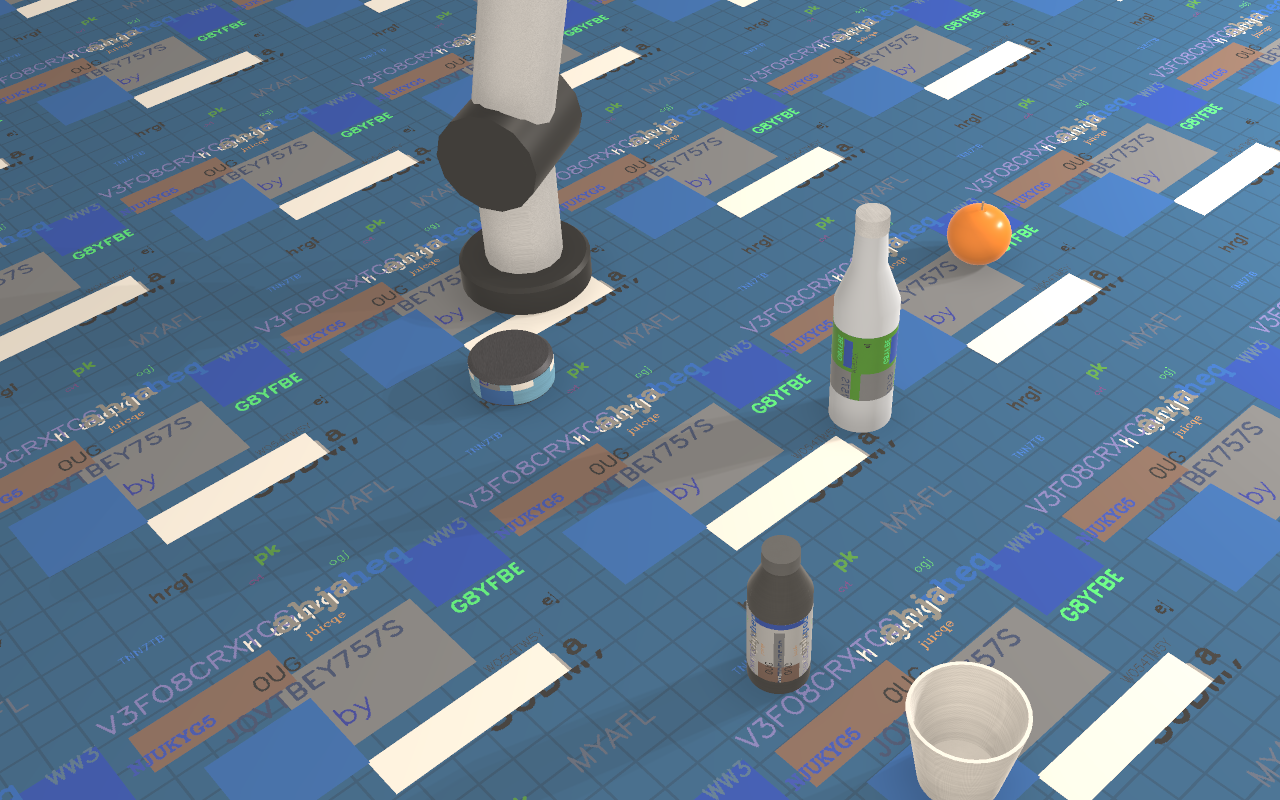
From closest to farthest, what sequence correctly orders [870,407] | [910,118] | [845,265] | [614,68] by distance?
[870,407] < [845,265] < [910,118] < [614,68]

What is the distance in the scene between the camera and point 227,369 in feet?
5.082

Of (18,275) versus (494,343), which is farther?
(18,275)

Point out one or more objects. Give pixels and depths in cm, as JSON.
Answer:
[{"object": "bottle", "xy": [779, 618], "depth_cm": 114.7}, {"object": "can", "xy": [511, 367], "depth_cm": 147.6}]

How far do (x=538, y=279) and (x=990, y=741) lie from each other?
69.2cm

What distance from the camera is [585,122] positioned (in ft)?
6.182

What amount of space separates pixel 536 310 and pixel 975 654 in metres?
0.605

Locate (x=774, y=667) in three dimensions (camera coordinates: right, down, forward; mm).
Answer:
(106, 211, 1186)

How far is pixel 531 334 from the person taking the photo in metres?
1.513

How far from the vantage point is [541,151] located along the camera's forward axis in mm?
1479

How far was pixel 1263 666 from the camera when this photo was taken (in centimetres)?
120.6

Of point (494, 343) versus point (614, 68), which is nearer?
point (494, 343)

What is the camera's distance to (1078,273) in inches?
63.21

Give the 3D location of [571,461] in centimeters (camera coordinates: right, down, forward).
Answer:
(-6.5, 5.8, 142.2)

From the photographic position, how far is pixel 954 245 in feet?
5.259

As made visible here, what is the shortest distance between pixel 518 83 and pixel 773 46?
66.6 centimetres

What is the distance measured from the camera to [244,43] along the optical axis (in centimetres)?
208.4

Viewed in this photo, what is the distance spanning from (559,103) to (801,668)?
0.637 m
